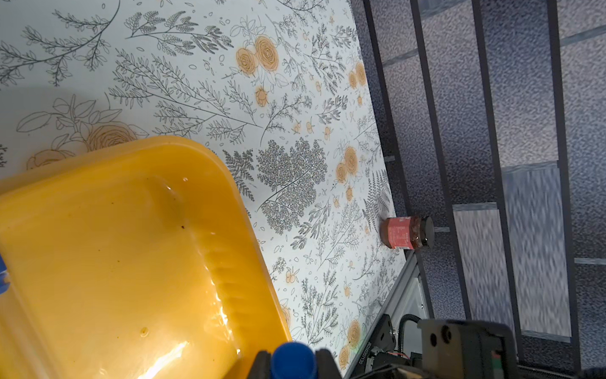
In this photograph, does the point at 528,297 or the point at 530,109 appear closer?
the point at 530,109

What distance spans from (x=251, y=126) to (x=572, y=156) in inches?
20.86

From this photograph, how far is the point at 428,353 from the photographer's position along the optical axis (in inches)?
6.65

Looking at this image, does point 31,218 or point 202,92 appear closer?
point 31,218

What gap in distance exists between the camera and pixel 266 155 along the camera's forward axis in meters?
0.337

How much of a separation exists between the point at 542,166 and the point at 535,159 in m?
0.014

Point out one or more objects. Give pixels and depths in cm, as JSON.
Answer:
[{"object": "red jar", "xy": [406, 231], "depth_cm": 51.9}]

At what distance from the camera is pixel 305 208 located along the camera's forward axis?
387mm

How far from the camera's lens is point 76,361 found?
0.175 m

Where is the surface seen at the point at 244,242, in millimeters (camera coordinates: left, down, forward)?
(47, 39, 224)

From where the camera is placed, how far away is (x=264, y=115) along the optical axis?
34.0 centimetres

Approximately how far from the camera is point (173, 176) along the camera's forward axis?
22.8 centimetres

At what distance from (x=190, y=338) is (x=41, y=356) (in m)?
0.101

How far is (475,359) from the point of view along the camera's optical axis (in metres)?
0.135

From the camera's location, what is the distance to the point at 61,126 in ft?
0.608

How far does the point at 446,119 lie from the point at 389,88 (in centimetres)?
12.6

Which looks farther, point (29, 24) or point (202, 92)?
point (202, 92)

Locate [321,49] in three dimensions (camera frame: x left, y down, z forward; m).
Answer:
(-0.027, -0.203, 0.454)
